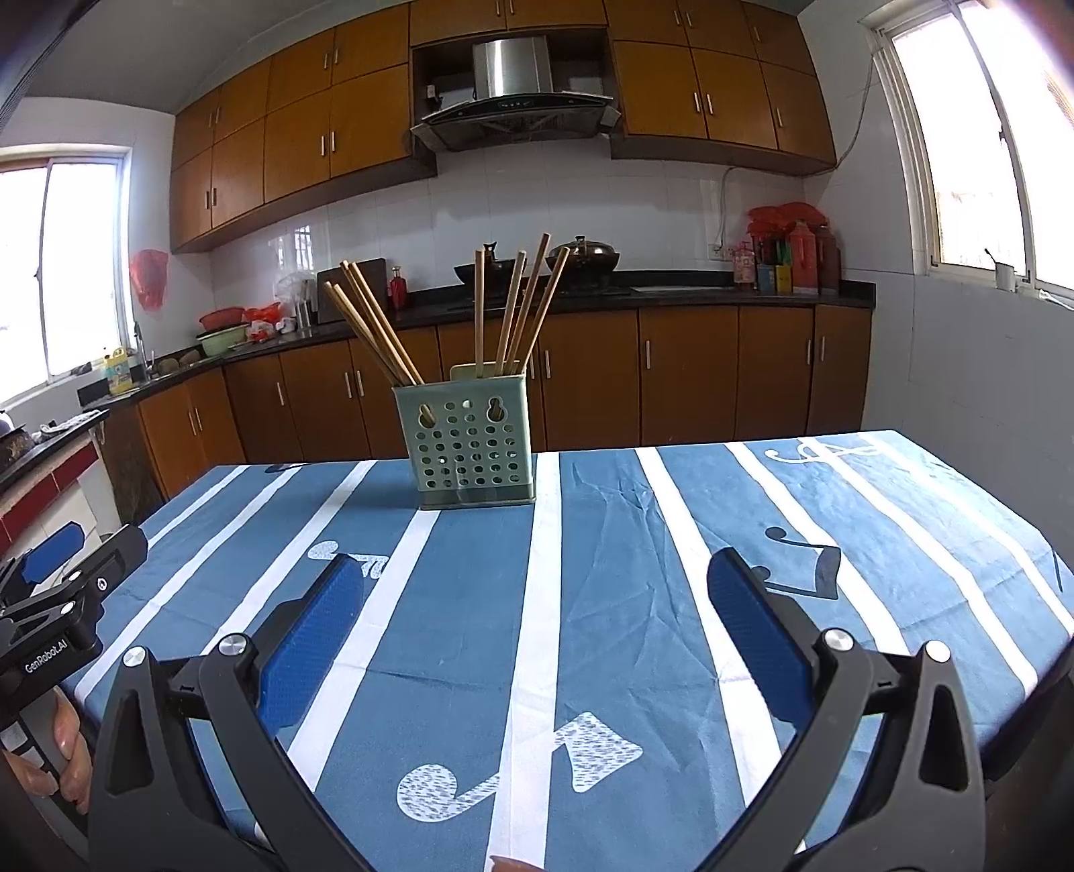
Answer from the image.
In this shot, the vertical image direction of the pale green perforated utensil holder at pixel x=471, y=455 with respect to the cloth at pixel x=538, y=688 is up.
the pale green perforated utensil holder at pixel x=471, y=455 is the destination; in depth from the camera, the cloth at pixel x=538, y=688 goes farther
